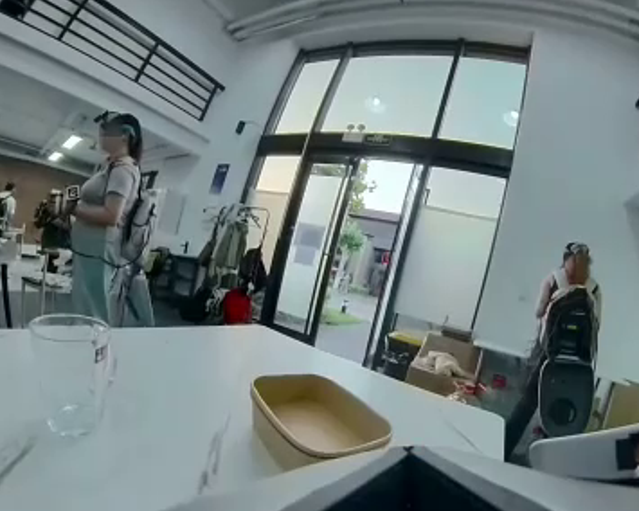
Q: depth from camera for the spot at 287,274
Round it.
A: Around 3.6 meters.
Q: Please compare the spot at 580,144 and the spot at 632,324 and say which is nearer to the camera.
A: The spot at 632,324 sits closer.
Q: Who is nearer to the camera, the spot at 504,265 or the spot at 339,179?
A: The nearer one is the spot at 504,265.
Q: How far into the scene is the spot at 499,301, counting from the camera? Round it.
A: Close to 2.1 meters.
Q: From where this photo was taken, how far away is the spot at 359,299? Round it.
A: 3.1 meters.
